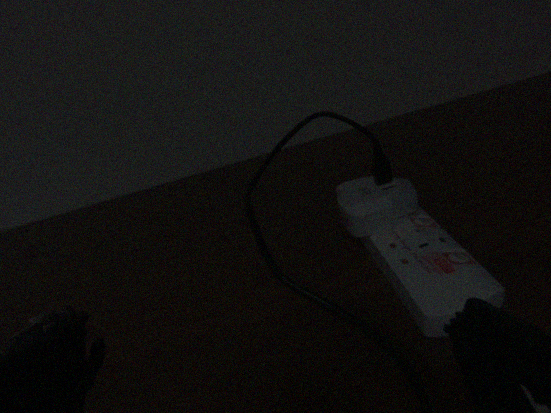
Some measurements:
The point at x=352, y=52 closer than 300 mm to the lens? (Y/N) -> N
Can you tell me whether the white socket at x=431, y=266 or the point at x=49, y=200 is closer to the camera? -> white socket at x=431, y=266
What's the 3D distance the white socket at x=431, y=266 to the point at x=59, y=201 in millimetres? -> 574
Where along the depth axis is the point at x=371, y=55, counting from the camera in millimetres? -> 574
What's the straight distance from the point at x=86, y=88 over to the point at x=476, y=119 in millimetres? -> 570
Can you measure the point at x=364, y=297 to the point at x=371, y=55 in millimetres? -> 409
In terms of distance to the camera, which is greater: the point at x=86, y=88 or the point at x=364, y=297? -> point at x=86, y=88
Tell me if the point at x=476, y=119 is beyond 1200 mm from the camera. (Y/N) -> N
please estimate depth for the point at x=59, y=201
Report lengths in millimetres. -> 601
